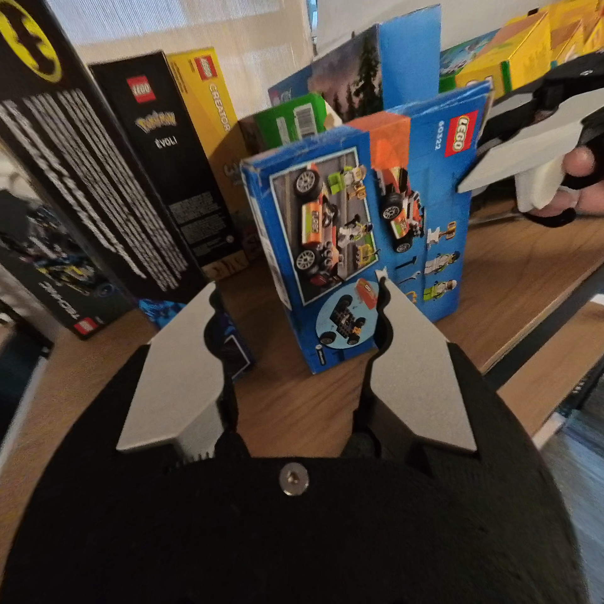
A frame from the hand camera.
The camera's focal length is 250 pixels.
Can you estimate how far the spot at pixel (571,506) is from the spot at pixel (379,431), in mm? 1462 millimetres.
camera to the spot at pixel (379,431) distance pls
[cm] 7.0 centimetres.
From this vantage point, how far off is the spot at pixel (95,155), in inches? 4.9 inches.
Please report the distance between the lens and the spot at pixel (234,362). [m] 0.221 metres.
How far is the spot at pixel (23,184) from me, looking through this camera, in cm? 29.0 centimetres.
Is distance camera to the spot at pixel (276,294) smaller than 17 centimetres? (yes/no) No.
